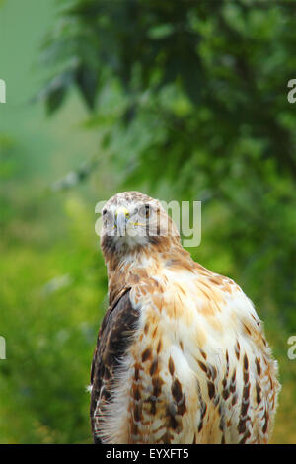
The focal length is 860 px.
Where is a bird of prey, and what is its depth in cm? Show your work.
Location: (174, 342)
Edge pixels: (118, 193), (213, 442)
Size in pixels = √((213 - 118)² + (442 - 193)²) = 267 px
Physical size ≈ 26.0 cm
Distance = focal length · physical size / size in pixels = 860 · 26.0 / 267 = 83.7 cm
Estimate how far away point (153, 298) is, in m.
0.84
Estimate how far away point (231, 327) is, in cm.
83.8
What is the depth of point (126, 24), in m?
1.12
